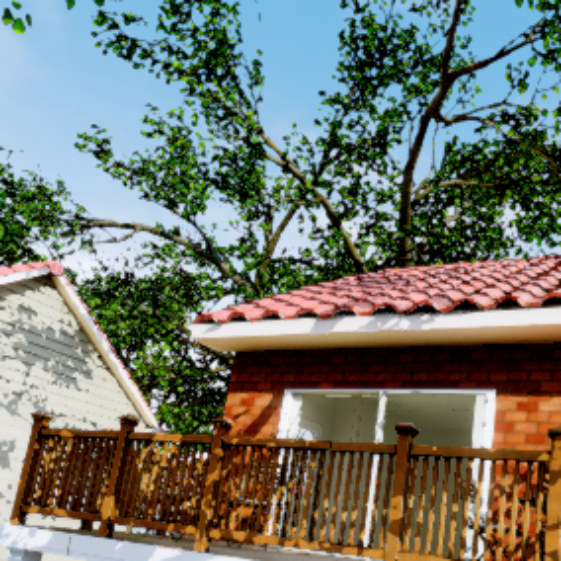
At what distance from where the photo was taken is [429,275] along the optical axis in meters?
10.4

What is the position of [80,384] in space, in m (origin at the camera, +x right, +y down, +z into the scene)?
(-5.00, 2.80, 17.09)

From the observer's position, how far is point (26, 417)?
15.8 metres

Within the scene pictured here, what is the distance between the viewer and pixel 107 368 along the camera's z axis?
1785 centimetres

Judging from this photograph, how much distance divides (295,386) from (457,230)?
945 centimetres

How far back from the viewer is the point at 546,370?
6.81 meters

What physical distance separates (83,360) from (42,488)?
11.0 meters

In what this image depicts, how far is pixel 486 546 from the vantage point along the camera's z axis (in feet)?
12.3

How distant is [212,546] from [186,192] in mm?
23763

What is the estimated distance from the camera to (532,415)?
668cm

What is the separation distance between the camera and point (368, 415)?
11531 millimetres

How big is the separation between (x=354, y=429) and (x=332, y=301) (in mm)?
3541

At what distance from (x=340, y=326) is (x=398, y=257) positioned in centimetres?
1111

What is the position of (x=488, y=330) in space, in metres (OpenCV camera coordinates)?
(2.37, 0.57, 6.91)

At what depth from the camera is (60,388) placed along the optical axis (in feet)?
54.6

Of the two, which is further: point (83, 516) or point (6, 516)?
point (6, 516)

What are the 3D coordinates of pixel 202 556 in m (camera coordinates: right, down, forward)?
(-0.61, 2.18, 4.86)

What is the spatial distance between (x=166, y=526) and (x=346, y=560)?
225cm

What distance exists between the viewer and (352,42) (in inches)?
1117
